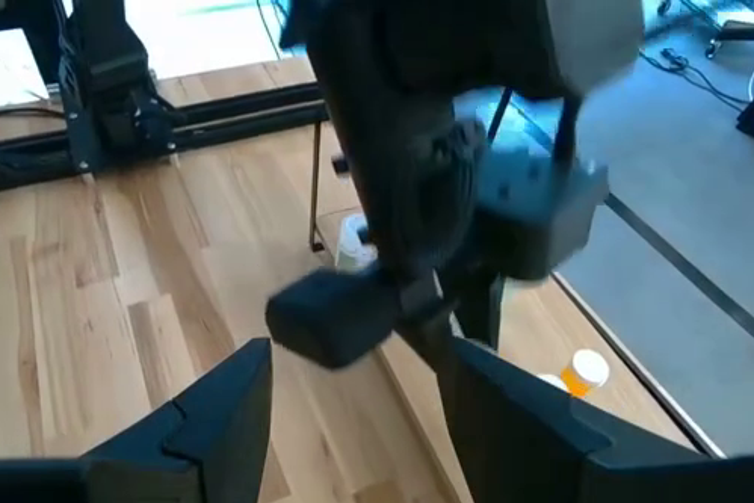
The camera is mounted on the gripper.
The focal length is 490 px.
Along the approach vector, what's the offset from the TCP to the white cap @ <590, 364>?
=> 21.5 centimeters
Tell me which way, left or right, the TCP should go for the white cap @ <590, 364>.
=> Right
